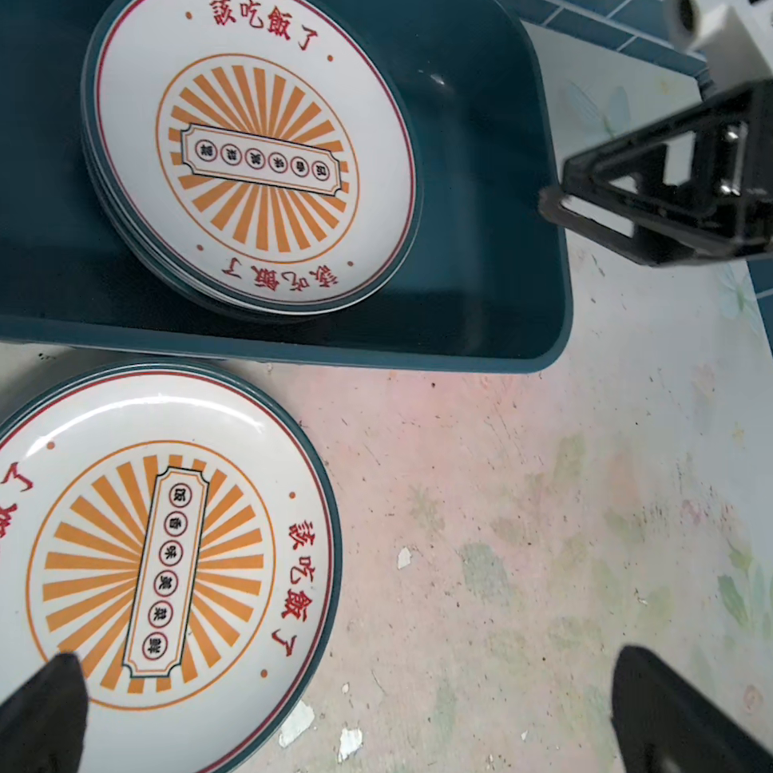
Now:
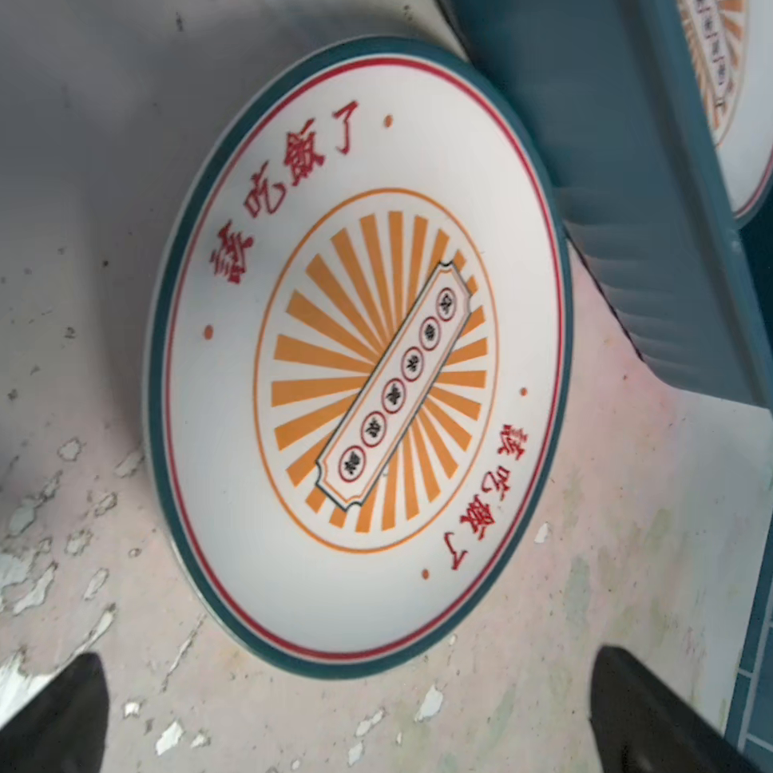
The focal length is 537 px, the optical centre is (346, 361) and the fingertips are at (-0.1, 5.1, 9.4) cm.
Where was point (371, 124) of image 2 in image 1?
[38, 458]
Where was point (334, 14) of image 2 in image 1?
out of view
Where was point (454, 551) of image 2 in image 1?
[285, 641]
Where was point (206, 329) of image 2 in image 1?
out of view
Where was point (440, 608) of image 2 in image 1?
[283, 692]
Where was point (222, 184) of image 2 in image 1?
out of view
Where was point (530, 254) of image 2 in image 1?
[233, 413]
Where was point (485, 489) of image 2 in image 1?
[295, 582]
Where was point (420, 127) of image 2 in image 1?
[79, 425]
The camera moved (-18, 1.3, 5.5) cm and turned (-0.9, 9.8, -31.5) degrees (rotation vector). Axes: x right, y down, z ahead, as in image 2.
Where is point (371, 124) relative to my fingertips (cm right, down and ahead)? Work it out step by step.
In image 1: (38, 458)
Lens distortion: small
Without the rotation = (38, 458) rotated by (0.9, -9.8, 31.5) degrees = (-99, 237)
Shift in x = -99 - 371 = -470 px
Pixels from centre = -99 - 346 = -445 px
Depth = (focal length × move right - pixels from centre × move ahead) / shift = (537 × (-18) - (-445) × 5.5) / (-470) = (-9666 - (-2447.5)) / (-470) = -7218.5 / (-470) = 15.4 cm
Right of the camera ≈ 0.7 cm
Down from the camera ≈ -6.4 cm
Offset = (right, down, depth) - fingertips = (0.7, -6.4, 15.4) - (-0.1, 5.1, 9.4) = (0.8, -11.5, 6.0) cm
Between the fingers? no
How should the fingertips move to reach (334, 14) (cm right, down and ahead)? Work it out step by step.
In image 1: out of view, so can't triangulate
Depth by eye ≈ 15.5 cm
Right of the camera ≈ -0.4 cm
Down from the camera ≈ -9.4 cm
Offset = (right, down, depth) - fingertips = (-0.4, -9.4, 15.5) - (-0.1, 5.1, 9.4) = (-0.3, -14.5, 6.1) cm
Between the fingers? no
